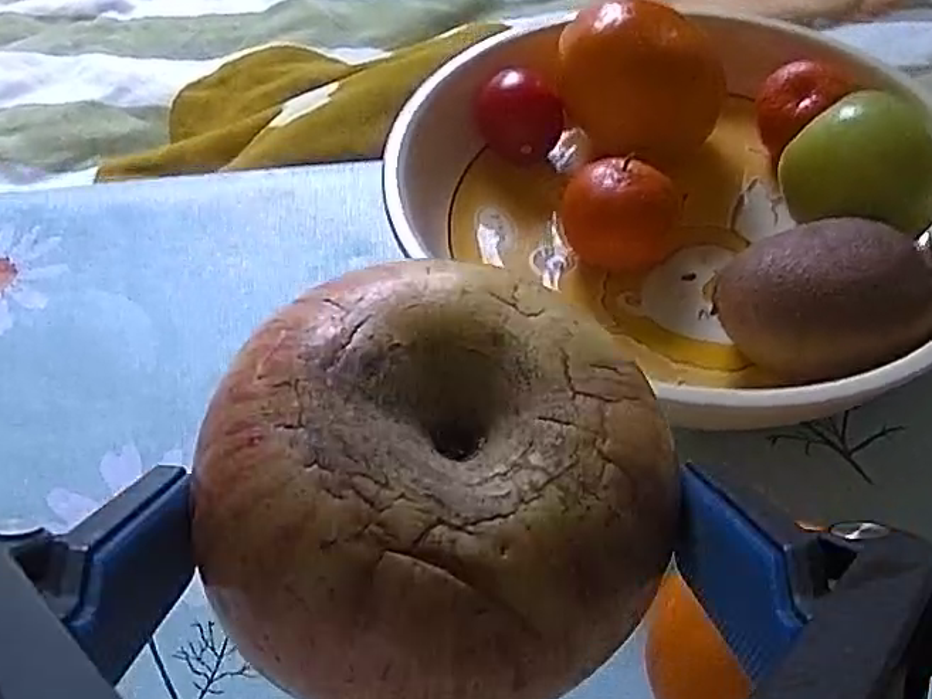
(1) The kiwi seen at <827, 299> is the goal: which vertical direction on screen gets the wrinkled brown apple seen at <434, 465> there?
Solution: up
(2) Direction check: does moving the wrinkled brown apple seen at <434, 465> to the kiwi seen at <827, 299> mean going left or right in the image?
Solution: right
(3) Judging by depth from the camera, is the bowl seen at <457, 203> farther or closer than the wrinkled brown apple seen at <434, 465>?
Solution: farther
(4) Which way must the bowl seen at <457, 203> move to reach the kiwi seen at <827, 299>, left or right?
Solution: right
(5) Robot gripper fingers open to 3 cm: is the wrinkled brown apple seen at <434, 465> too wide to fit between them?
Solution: yes
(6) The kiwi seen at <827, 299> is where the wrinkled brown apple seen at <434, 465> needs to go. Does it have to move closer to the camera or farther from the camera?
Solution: farther
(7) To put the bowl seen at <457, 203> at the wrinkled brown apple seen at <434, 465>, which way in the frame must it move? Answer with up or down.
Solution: down
